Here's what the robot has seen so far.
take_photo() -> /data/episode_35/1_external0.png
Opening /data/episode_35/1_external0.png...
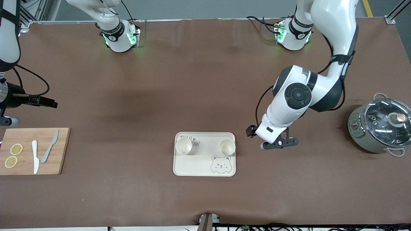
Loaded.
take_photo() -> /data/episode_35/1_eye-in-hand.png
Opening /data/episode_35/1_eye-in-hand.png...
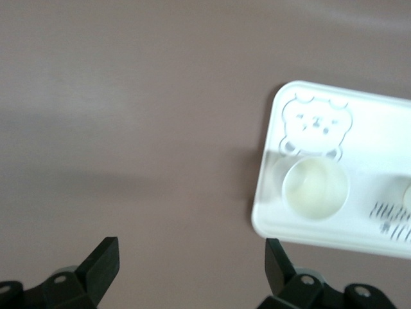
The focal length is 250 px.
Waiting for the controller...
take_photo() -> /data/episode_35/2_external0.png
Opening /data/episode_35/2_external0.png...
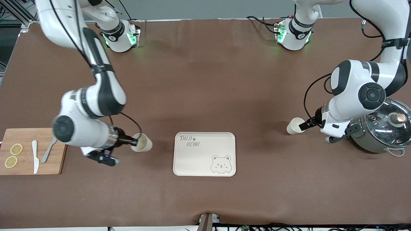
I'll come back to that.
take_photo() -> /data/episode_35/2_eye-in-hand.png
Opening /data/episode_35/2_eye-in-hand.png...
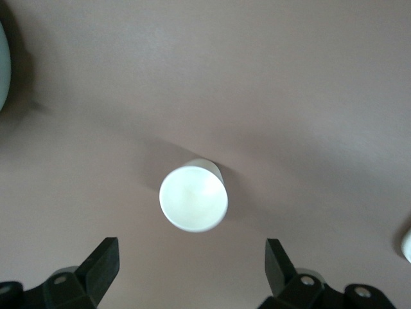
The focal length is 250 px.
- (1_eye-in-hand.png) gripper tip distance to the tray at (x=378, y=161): 328 millimeters
